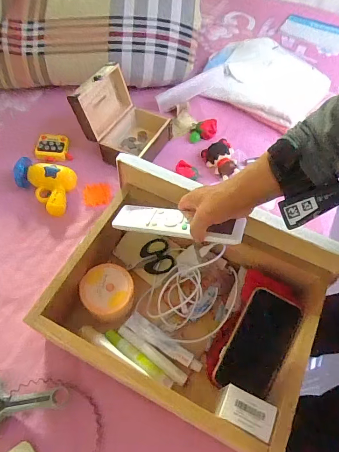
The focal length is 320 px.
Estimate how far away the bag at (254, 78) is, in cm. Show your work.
Endpoints: (155, 98), (330, 81)
Physical span ~ 45.6 cm
Span in the image = sqrt((330 - 155)**2 + (98 - 81)**2) = 176 px
Distance from the camera = focal length * physical span / span in the image = 320 * 45.6 / 176 = 82.9 cm
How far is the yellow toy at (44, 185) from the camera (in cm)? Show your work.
Endpoints: (15, 164), (74, 188)
Physical span ~ 13.0 cm
Span in the image = sqrt((74 - 15)**2 + (188 - 164)**2) = 64 px
Distance from the camera = focal length * physical span / span in the image = 320 * 13.0 / 64 = 65.0 cm
